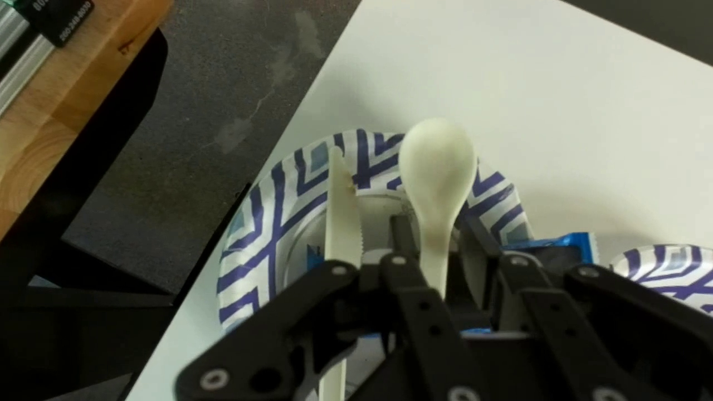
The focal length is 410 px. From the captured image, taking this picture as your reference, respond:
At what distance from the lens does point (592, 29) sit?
264mm

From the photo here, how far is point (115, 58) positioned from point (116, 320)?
334mm

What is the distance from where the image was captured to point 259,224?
18.7cm

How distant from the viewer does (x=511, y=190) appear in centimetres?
19.1

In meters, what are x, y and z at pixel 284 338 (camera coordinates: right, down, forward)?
(-0.017, 0.031, 0.092)

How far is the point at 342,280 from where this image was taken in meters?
0.116

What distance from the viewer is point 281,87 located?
1.065 m

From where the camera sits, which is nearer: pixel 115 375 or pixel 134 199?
pixel 115 375

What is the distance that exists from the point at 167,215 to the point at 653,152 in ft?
3.159

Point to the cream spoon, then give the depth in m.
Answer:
(437, 167), 0.181 m

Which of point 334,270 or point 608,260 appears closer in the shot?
point 334,270

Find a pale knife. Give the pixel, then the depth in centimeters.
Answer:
(342, 217), 18.5 centimeters

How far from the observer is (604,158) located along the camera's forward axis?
243 millimetres

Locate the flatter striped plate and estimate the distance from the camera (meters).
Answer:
[250,267], 0.185 meters

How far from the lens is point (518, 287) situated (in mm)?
114

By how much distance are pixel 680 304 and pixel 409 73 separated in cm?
18.5

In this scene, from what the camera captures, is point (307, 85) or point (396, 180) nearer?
point (396, 180)

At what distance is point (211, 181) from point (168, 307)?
438 mm

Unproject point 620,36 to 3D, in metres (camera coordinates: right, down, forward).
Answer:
(0.168, -0.107, 0.263)

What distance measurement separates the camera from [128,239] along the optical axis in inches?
37.52

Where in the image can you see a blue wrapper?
[582,245]
